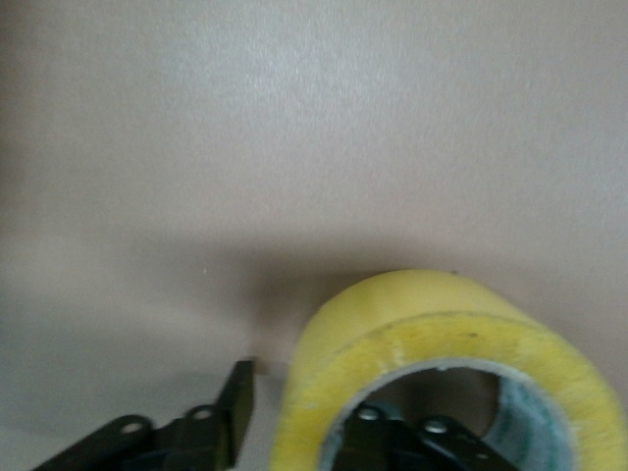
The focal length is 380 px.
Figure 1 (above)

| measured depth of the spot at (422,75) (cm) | 13.9 |
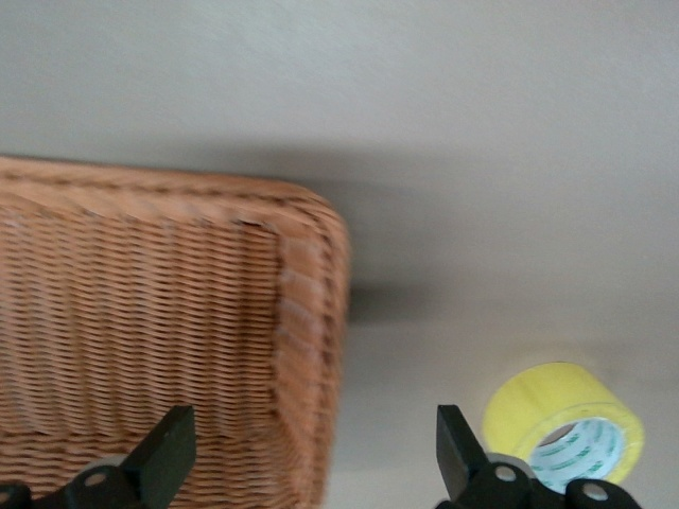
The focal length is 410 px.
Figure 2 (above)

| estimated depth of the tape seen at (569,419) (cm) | 30.0 |
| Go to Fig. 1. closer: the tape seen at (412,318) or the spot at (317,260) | tape seen at (412,318) |
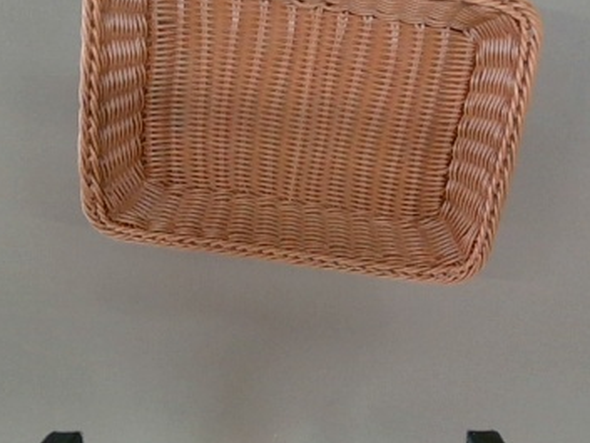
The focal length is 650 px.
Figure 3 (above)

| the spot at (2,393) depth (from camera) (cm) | 68.2 |
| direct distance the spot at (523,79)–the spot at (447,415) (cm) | 36.9 |
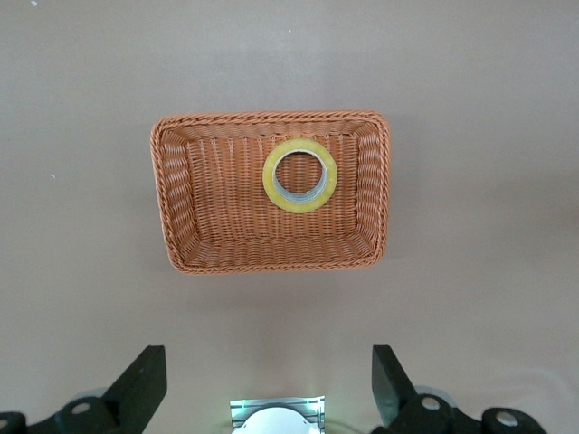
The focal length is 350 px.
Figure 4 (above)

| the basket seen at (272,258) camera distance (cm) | 56.7 |
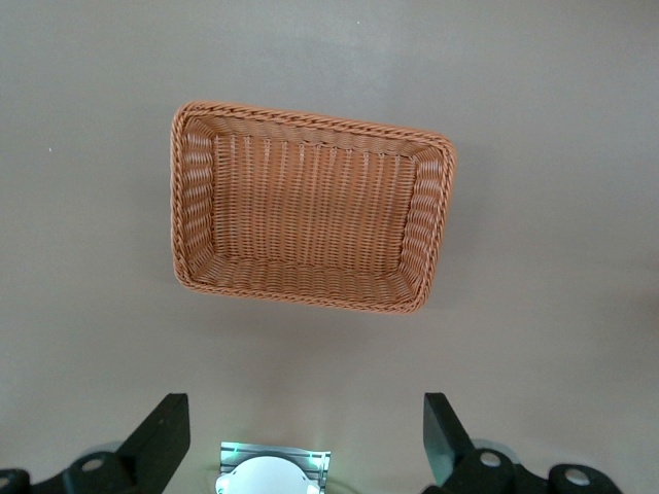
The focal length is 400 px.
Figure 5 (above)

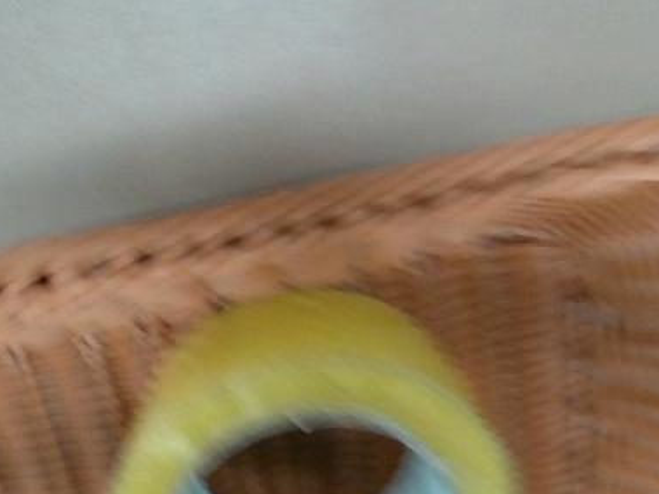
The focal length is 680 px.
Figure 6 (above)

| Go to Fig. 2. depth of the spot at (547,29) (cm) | 24.4 |
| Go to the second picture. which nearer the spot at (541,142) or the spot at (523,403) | spot at (541,142) |
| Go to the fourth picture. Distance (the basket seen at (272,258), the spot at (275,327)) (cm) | 17.3 |
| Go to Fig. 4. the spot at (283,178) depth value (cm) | 57.4 |
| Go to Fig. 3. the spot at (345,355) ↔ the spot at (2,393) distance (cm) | 35.6 |
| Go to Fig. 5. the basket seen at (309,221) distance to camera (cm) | 56.2 |
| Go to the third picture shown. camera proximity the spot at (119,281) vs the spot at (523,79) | spot at (523,79) |
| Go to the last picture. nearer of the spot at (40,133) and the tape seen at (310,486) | spot at (40,133) |
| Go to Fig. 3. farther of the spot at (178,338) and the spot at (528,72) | spot at (178,338) |
